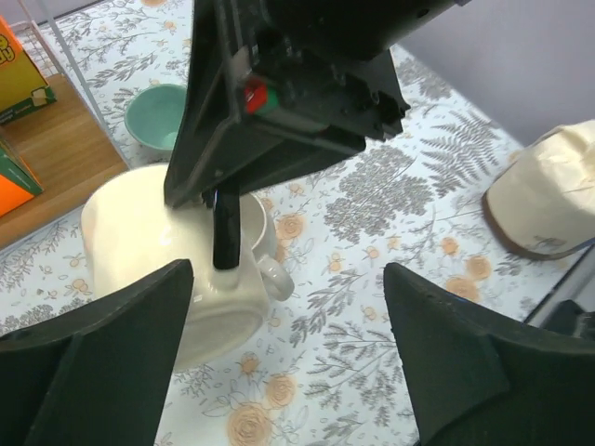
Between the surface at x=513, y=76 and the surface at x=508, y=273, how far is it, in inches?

10.7

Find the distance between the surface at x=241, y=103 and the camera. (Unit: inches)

4.2

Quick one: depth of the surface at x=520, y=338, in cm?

7.3

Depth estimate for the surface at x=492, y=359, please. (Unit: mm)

71

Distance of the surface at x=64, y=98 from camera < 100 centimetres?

Yes.

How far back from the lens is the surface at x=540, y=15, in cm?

42.7

